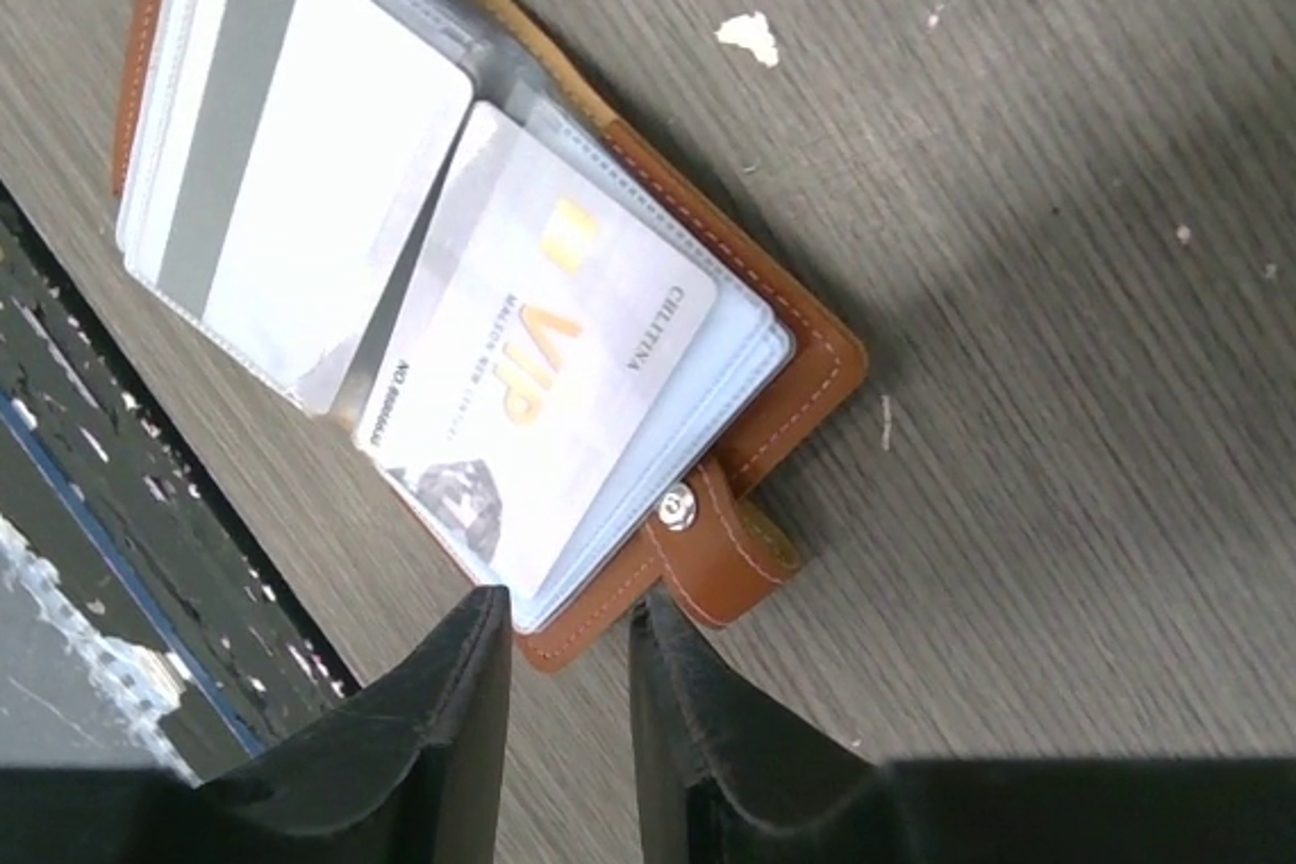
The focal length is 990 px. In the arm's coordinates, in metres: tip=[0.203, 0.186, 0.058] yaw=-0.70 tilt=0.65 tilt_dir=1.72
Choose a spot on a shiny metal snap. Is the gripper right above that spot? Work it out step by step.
Shiny metal snap: pixel (678, 501)
Going straight down, the gripper lands at: (665, 515)
Error right in the picture ~ 0.002 m
Error up in the picture ~ 0.002 m
Picture right, in the arm's axes = (cos(yaw), sin(yaw)) = (cos(-0.70), sin(-0.70)) = (0.765, -0.644)
Picture up, in the arm's axes = (-sin(yaw), cos(yaw)) = (0.644, 0.765)
Move = error right * picture right + error up * picture up = 0.002 * (0.765, -0.644) + 0.002 * (0.644, 0.765) = (0.003, 0.000) m
New position = tip + move = (0.203, 0.186) + (0.003, 0.000) = (0.206, 0.186) m
Length of the move = sqrt(0.003**2 + 0.000**2) = 0.003 m
Lined up (within 0.02 m)? 0.003 < 0.02, so yes
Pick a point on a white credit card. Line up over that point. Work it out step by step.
White credit card: pixel (558, 303)
Going straight down, the gripper lands at: (665, 515)
Error right in the picture ~ -0.022 m
Error up in the picture ~ 0.035 m
Picture right, in the arm's axes = (cos(yaw), sin(yaw)) = (cos(-0.70), sin(-0.70)) = (0.765, -0.644)
Picture up, in the arm's axes = (-sin(yaw), cos(yaw)) = (0.644, 0.765)
Move = error right * picture right + error up * picture up = -0.022 * (0.765, -0.644) + 0.035 * (0.644, 0.765) = (0.006, 0.041) m
New position = tip + move = (0.203, 0.186) + (0.006, 0.041) = (0.209, 0.227) m
Length of the move = sqrt(0.006**2 + 0.041**2) = 0.041 m
Lined up before moving (within 0.02 m)? 0.041 >= 0.02, so no
